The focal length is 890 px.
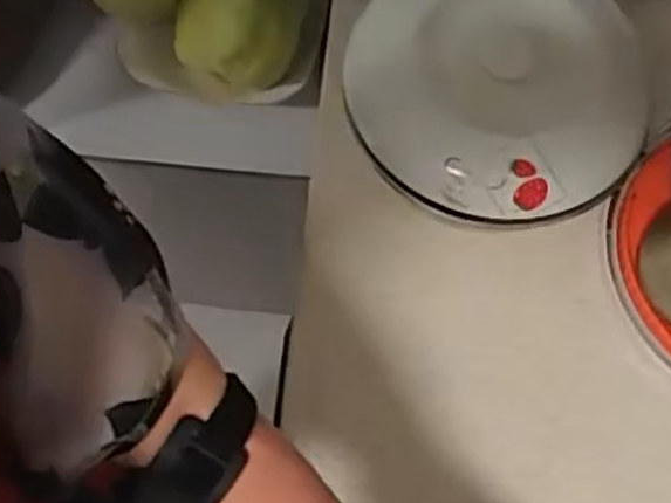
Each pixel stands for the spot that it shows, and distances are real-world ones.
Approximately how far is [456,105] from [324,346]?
0.188 metres

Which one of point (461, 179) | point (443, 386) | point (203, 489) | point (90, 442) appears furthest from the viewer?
point (443, 386)

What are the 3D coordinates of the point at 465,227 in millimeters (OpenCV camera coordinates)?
(92, -18, 627)

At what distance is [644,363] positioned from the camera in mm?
604

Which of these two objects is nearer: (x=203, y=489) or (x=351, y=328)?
(x=203, y=489)

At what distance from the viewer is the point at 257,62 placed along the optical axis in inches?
26.48

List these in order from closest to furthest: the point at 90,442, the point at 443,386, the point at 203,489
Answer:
the point at 90,442, the point at 203,489, the point at 443,386

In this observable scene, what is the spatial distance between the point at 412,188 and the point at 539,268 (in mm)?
125

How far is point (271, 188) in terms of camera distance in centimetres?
73.6

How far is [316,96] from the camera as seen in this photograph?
2.397ft

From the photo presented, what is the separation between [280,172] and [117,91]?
0.485 feet

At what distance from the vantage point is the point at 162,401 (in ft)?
1.287

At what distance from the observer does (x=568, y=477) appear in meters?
0.584

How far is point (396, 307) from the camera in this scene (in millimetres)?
624

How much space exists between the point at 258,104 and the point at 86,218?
35.0 cm

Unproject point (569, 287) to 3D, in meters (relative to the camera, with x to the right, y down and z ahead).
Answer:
(0.162, 0.024, 0.616)

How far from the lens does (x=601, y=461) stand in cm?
58.7

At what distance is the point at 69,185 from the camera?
1.255 feet

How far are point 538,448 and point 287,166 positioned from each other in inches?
11.39

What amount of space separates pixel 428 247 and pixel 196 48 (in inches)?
9.15

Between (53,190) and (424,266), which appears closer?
(53,190)

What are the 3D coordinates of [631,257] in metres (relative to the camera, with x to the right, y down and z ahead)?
(0.204, 0.003, 0.613)

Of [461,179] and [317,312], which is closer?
[461,179]
